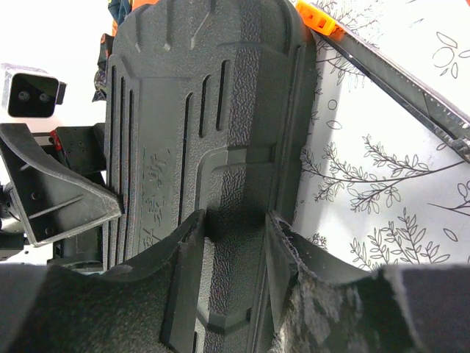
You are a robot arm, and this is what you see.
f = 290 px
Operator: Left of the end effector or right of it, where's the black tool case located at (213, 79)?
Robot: left
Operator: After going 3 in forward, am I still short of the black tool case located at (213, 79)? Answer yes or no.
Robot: no
